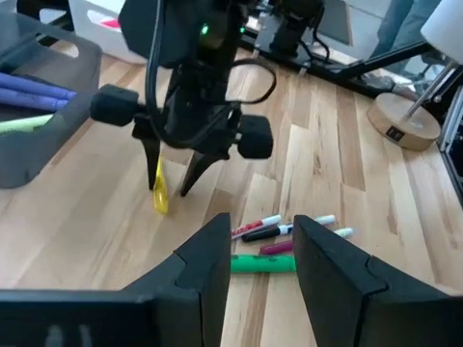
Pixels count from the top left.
**Question:** If the robot clears objects from left to right in the image, which does it pick first, the red marker at (x=270, y=221) or the yellow-green marker at (x=2, y=126)?
**Answer:** the yellow-green marker

**Question:** If the red marker at (x=270, y=221) were nudged slightly to the right from the camera's view, would the red marker at (x=270, y=221) and the purple highlighter at (x=0, y=80) end up closer together or further apart?
**Answer:** further apart

**Question:** In a list sorted by increasing x-coordinate, would an object exactly at the image centre come before or after the purple highlighter at (x=0, y=80)?
**Answer:** after

